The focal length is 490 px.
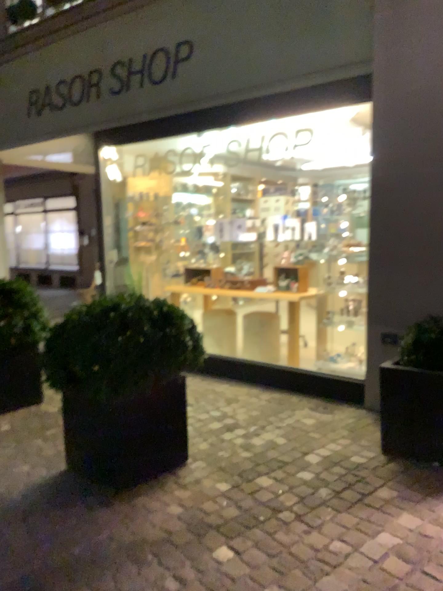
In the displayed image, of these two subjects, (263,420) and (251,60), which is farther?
(251,60)

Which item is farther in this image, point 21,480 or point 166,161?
point 166,161

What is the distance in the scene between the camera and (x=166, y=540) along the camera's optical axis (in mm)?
2082

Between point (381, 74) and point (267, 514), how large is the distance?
9.24 ft

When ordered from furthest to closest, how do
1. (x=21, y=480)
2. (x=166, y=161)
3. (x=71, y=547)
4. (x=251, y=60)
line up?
(x=166, y=161) > (x=251, y=60) > (x=21, y=480) > (x=71, y=547)

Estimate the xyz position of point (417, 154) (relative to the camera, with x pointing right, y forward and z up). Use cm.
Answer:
(127, 319, 87)

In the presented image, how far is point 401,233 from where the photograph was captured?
3.31m

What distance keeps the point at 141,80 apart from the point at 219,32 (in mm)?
994

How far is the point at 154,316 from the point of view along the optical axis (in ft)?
8.22

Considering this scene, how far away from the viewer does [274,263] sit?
4.95 metres

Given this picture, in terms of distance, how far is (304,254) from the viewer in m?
4.90

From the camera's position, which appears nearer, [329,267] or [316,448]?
[316,448]

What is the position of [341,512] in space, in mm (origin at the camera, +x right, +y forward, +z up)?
(547, 2238, -1010)

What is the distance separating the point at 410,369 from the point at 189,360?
120cm

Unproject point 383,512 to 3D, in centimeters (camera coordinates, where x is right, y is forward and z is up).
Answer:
(73, 223, -101)

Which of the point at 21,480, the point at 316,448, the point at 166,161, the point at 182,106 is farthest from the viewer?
the point at 166,161

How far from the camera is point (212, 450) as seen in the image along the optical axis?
296 centimetres

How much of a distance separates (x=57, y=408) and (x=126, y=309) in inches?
66.9

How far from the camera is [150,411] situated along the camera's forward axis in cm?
263

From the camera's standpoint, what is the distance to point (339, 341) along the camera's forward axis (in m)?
4.69

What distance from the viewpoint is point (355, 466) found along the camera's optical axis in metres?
2.67

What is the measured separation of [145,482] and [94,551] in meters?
0.57

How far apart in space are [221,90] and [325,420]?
2.75 meters
